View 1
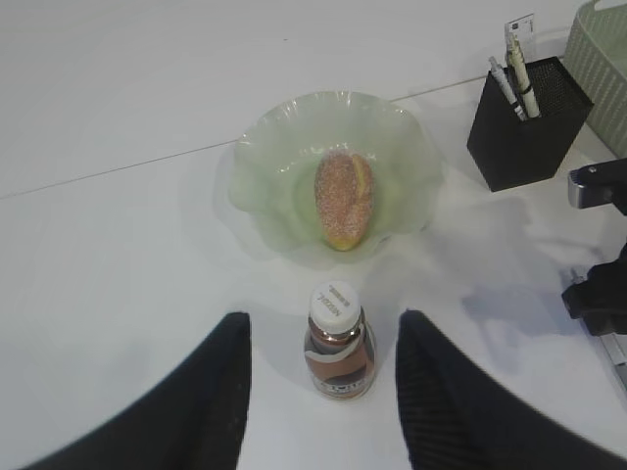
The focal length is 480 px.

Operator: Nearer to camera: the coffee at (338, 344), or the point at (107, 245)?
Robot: The coffee at (338, 344).
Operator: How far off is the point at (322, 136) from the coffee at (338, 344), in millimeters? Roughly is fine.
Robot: Around 305 mm.
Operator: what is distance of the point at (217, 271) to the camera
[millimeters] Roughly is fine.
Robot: Around 503 mm.
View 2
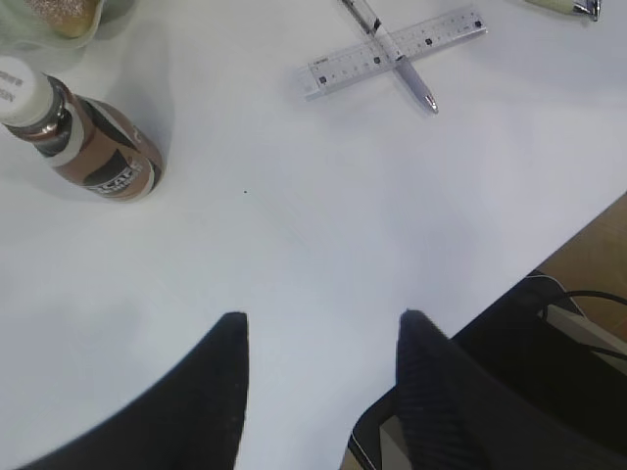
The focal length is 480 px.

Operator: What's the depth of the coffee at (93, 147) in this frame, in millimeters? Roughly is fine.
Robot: Around 291 mm.
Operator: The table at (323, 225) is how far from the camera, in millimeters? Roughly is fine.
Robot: Around 390 mm.
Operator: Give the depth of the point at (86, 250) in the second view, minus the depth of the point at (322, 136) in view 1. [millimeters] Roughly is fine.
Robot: -181 mm.
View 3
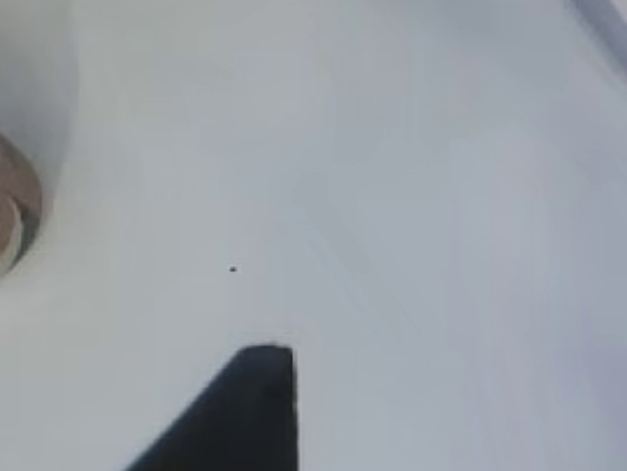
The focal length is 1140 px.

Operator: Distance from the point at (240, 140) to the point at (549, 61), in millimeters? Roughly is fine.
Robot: Around 120 mm.
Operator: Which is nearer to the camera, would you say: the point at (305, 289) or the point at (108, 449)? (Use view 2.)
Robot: The point at (108, 449).
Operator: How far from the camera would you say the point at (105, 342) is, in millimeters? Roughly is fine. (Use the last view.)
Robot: Around 412 mm.
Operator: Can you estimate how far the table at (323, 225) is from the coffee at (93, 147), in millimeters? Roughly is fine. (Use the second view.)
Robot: Around 178 mm.
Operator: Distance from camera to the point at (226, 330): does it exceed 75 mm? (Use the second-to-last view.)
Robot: Yes.
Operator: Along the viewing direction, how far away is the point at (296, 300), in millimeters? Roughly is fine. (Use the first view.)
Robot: Around 480 mm.
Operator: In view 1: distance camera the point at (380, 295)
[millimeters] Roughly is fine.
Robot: Around 475 mm.
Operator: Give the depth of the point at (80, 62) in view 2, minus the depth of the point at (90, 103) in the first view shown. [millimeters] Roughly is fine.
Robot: -249 mm.
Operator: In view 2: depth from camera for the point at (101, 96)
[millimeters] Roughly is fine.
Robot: Around 403 mm.
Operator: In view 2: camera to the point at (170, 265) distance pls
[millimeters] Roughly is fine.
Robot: Around 383 mm.
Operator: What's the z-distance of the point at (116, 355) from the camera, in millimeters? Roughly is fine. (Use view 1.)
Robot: Around 464 mm.
